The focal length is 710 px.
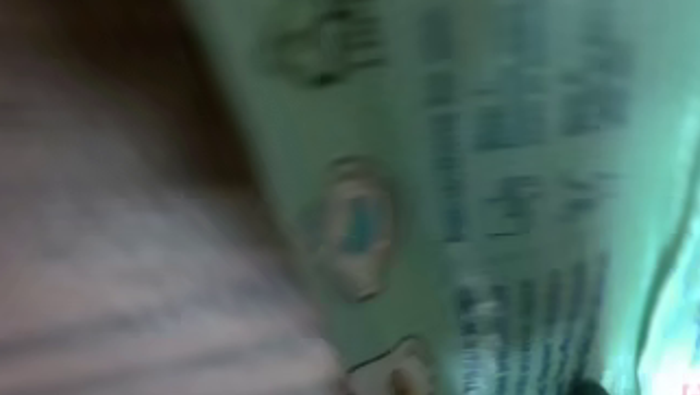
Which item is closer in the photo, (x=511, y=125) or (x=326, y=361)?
(x=511, y=125)

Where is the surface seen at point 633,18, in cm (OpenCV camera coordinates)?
(3.1, -1.9, 7.2)

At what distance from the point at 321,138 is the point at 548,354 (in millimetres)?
38

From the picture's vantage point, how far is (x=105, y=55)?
0.255ft

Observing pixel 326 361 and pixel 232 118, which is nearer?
pixel 232 118

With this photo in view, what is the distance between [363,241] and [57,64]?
3.7 cm

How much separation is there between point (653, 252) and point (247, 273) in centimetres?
5.3

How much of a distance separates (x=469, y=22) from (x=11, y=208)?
56mm

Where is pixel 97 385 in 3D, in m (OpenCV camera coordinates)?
(-0.034, 0.026, 0.105)

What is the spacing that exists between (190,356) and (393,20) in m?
0.058

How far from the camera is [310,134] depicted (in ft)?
0.257

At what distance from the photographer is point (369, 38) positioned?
0.237 feet

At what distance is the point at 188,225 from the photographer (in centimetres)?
9.1

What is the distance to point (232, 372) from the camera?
0.107 m

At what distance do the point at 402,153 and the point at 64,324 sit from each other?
0.051 metres

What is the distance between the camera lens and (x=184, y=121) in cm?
8.3

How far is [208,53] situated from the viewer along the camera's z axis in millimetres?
79

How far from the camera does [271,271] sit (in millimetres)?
97

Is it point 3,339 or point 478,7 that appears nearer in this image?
point 478,7

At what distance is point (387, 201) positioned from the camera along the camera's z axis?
8.0cm

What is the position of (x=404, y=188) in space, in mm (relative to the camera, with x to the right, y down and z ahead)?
(6, -1, 79)
